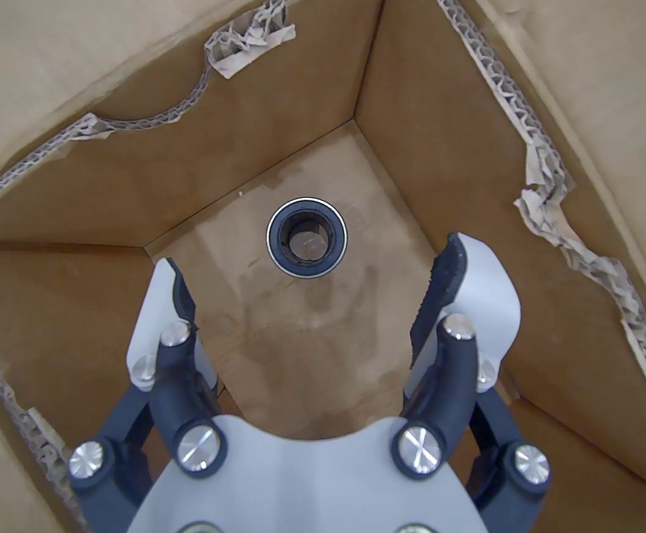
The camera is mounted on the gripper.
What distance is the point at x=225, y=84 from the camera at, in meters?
Approximately 0.121 m

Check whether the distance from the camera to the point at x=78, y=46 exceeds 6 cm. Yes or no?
Yes

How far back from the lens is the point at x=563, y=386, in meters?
Approximately 0.177 m

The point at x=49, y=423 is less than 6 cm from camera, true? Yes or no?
No

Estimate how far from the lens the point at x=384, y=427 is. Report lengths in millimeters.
Approximately 64 mm

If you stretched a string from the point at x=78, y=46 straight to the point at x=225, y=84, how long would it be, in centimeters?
Approximately 5.3 cm

